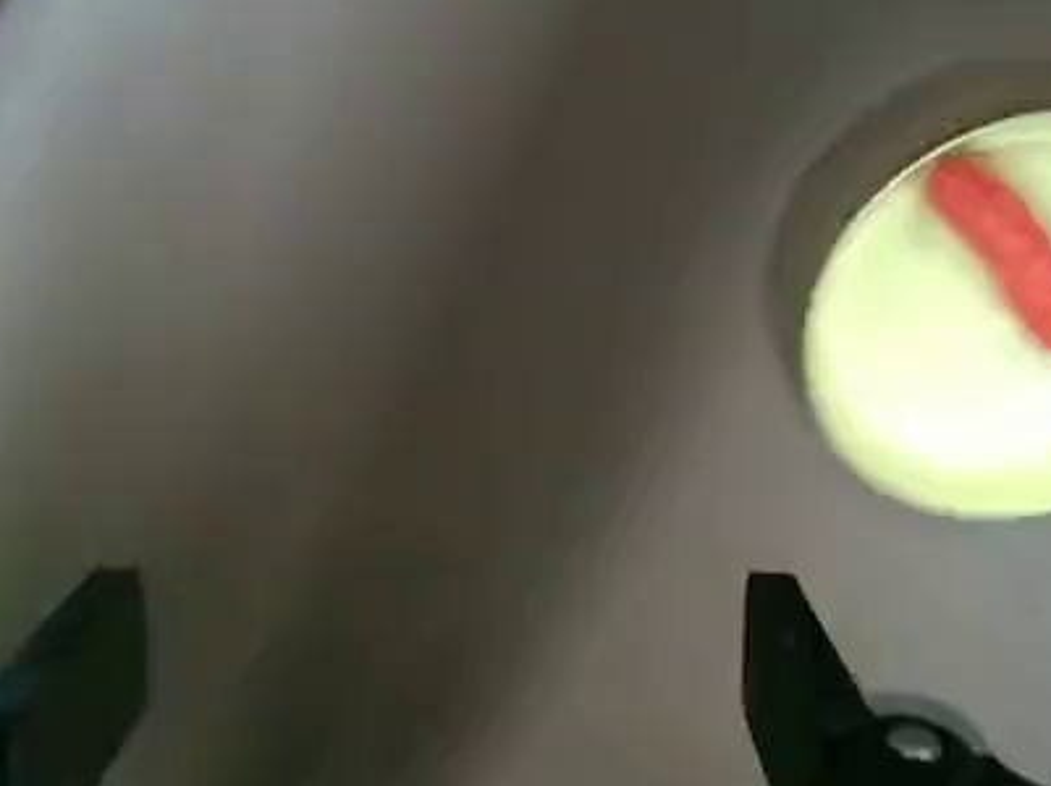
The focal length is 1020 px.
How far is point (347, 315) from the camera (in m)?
0.44
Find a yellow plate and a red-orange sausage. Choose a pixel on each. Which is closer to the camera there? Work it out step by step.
Yellow plate: at (952, 412), depth ≈ 45.2 cm
Red-orange sausage: at (992, 218), depth ≈ 39.6 cm
Depths: 39.6 < 45.2
Closer to the camera: red-orange sausage
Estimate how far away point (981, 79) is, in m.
0.40
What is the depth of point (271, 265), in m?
0.43
